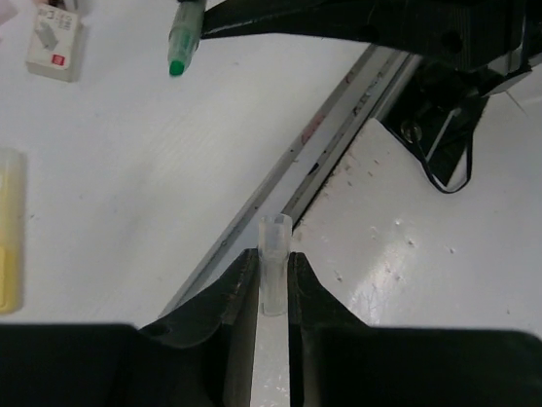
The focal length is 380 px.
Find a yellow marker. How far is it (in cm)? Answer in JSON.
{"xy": [0, 229], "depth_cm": 26.2}
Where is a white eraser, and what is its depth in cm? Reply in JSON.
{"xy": [56, 40], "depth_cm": 29.7}
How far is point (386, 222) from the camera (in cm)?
41.2
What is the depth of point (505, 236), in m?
0.48
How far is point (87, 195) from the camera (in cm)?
29.8
